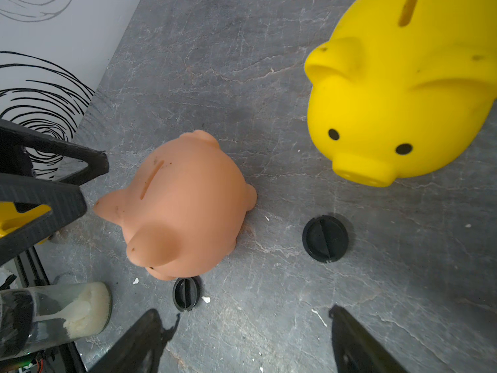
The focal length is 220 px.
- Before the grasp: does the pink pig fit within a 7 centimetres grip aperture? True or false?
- false
